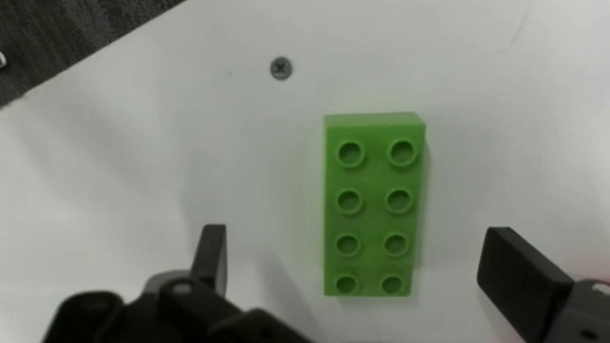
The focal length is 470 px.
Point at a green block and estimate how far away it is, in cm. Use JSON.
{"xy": [375, 209], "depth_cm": 16.3}
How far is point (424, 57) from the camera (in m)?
0.159
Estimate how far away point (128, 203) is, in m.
0.190
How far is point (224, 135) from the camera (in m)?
0.176
